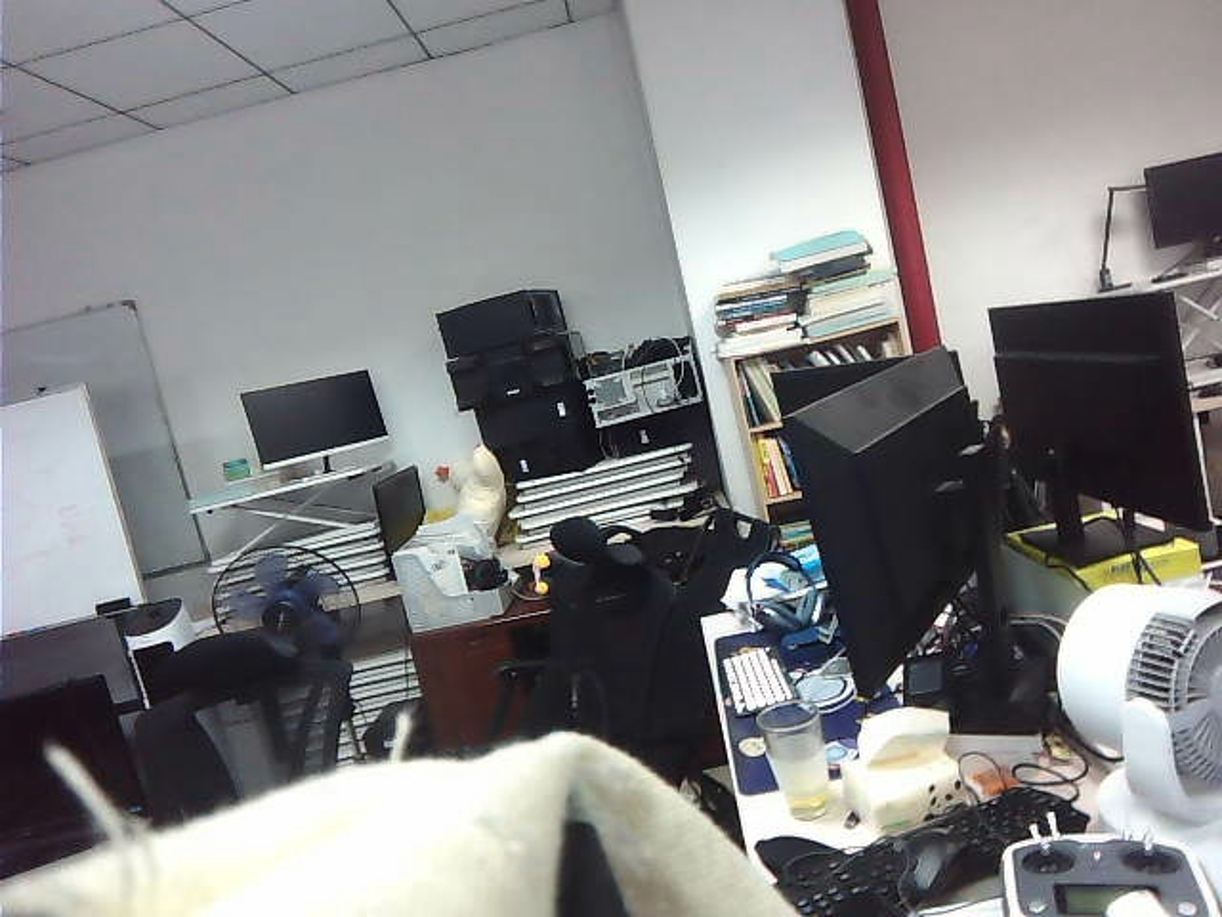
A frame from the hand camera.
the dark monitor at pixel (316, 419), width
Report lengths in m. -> 0.33
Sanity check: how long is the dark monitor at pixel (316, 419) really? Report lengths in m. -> 0.52
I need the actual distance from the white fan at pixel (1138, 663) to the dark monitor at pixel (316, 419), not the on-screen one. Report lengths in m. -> 3.32
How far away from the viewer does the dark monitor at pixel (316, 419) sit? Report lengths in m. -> 3.67
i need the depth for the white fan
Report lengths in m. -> 0.93
